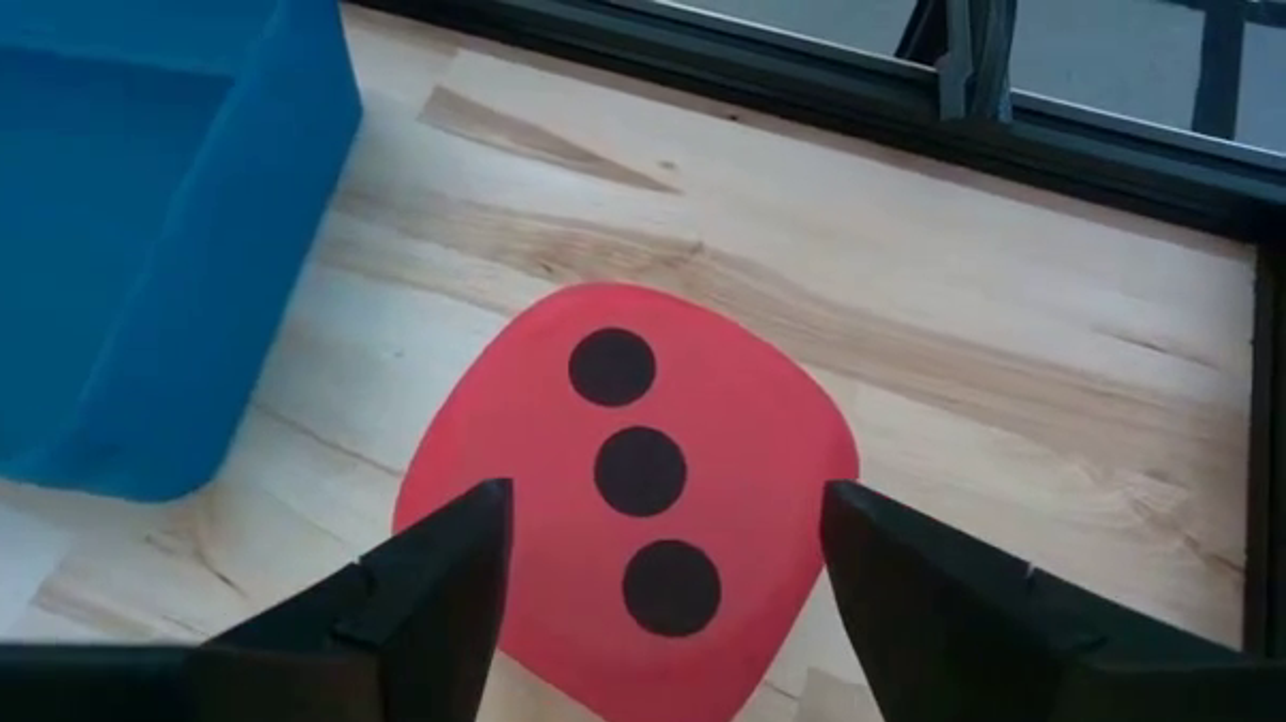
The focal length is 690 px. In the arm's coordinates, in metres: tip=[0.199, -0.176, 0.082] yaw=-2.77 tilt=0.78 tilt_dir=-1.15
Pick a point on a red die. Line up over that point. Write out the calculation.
Red die: pixel (667, 438)
Going straight down, the gripper lands at: (666, 526)
Gap right in the picture ≈ 0.001 m
Gap up in the picture ≈ 0.017 m
Picture right, in the arm's axes = (cos(yaw), sin(yaw)) = (cos(-2.77), sin(-2.77)) = (-0.932, -0.363)
Picture up, in the arm's axes = (-sin(yaw), cos(yaw)) = (0.363, -0.932)
Move = gap right * picture right + gap up * picture up = 0.001 * (-0.932, -0.363) + 0.017 * (0.363, -0.932) = (0.005, -0.016) m
Goal = tip + move = (0.199, -0.176) + (0.005, -0.016) = (0.204, -0.192) m
Distance to move = sqrt(0.005^2 + (-0.016)^2) = 0.017 m
Lined up before moving (within 0.02 m)? 0.017 < 0.02, so yes
